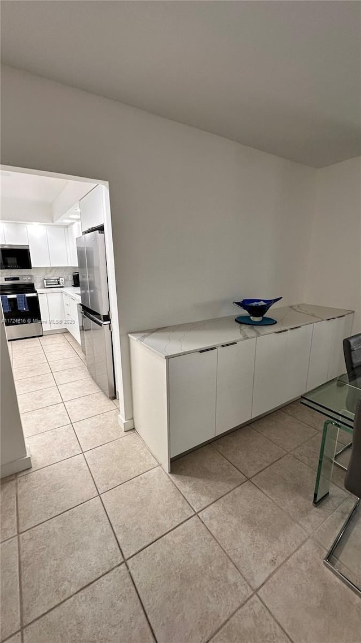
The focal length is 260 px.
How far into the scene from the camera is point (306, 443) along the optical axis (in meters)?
2.17

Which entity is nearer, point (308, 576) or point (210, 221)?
point (308, 576)

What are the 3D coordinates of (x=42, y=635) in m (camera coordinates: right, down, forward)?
(-0.56, 1.28, 1.06)

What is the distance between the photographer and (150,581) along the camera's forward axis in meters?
1.24

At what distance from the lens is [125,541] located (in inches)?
55.8

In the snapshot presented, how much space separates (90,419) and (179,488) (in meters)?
1.14

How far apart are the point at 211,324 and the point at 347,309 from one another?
71.2 inches

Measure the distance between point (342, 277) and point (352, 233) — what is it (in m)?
0.49

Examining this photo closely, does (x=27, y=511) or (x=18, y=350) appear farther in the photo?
(x=18, y=350)

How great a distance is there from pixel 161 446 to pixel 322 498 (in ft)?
3.58

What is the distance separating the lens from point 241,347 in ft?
6.63

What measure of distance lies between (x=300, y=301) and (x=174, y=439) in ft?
8.46

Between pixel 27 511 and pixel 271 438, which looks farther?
pixel 271 438

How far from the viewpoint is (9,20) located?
1144 mm

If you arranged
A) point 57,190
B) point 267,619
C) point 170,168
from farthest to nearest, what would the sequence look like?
1. point 57,190
2. point 170,168
3. point 267,619

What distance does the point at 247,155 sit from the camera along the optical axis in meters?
2.50

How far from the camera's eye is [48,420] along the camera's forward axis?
8.11ft

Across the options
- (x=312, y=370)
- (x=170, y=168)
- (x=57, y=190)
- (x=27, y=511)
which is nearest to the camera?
(x=27, y=511)

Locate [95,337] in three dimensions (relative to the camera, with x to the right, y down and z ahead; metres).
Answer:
(-0.93, 0.18, 2.85)

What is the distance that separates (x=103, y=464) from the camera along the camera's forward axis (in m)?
1.95

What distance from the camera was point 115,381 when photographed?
2.81 meters

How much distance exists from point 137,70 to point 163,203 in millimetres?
788

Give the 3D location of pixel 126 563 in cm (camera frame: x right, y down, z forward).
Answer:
(-28, 122, 131)
